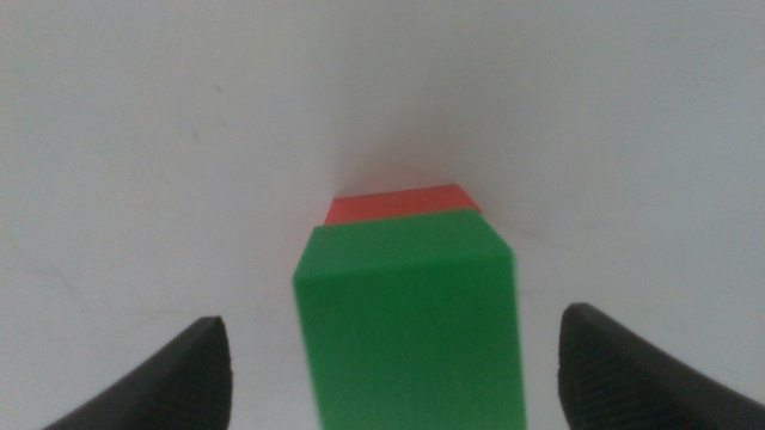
Input: How far is the green cube at (x=411, y=323) from the tool's pointing line, up or down, in the wrist camera image in cm?
Output: up 0.5 cm
Input: lateral offset of the green cube at (x=411, y=323) from the gripper fingers in cm?
Output: right 0.3 cm
Input: If we only count the gripper's forward direction, how far is the green cube at (x=411, y=323) from the fingertips in cm?
Output: 0.6 cm
